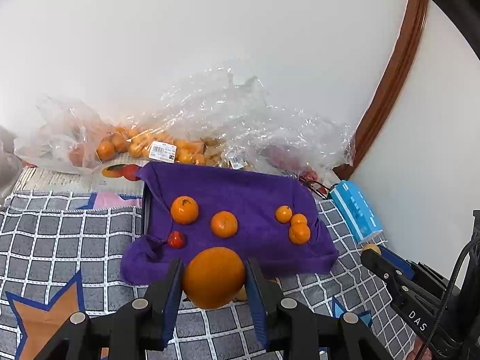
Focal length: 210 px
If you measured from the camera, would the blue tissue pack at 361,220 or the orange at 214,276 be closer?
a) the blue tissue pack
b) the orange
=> b
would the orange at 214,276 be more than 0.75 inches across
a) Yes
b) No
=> a
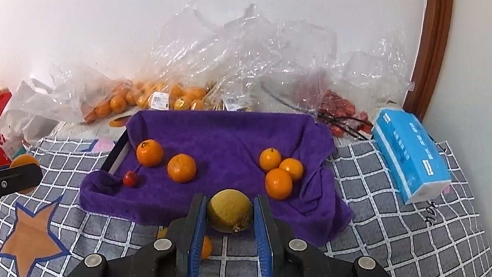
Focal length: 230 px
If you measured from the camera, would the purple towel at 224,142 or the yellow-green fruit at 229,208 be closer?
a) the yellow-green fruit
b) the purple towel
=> a
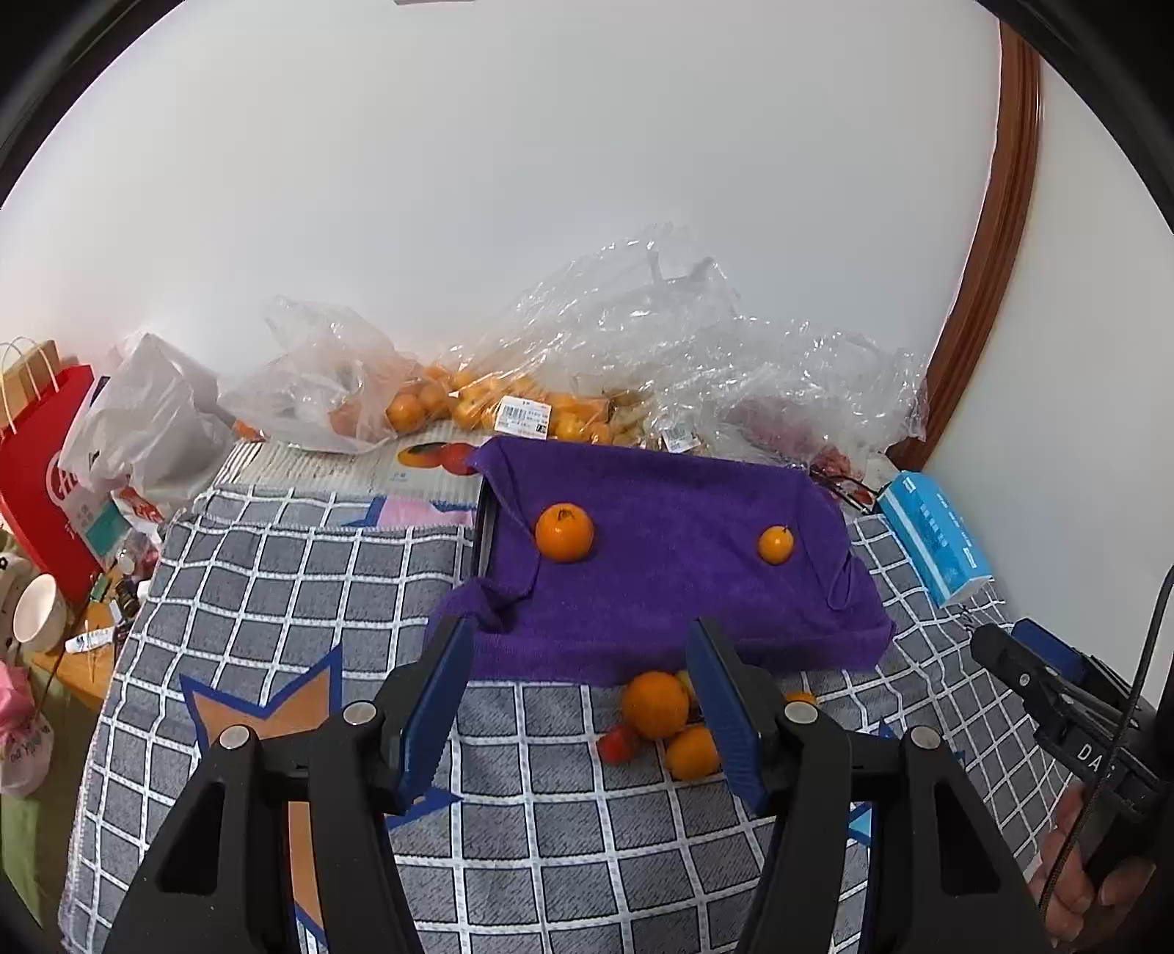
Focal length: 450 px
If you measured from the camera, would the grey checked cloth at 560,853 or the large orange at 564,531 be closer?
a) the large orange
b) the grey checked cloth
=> b
